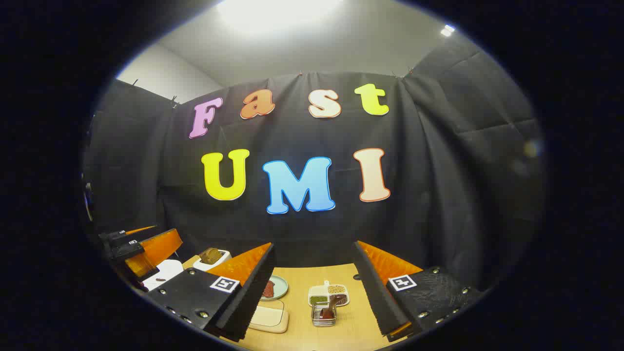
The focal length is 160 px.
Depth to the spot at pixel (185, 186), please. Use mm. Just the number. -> 719
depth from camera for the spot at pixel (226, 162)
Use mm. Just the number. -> 786
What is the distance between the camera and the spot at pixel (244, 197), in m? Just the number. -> 0.779
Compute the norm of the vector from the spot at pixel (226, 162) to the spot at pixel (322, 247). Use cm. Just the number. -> 75.0
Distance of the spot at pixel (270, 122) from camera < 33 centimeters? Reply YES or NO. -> NO
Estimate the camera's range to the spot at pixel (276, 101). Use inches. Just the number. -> 32.5
